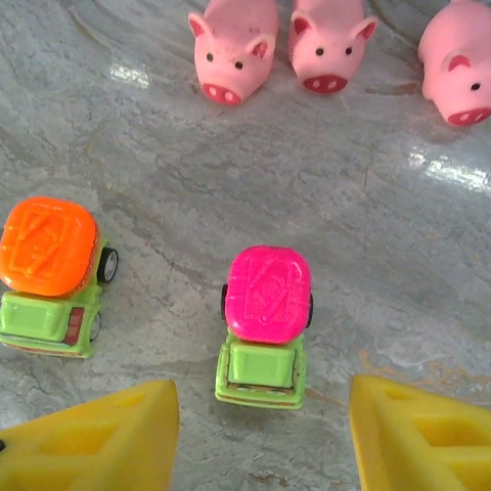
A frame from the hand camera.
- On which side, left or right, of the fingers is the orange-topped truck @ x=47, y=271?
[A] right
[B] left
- B
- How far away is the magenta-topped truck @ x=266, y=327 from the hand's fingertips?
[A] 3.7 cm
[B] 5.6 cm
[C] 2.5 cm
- C
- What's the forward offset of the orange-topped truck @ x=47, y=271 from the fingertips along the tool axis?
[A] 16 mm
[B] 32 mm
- B
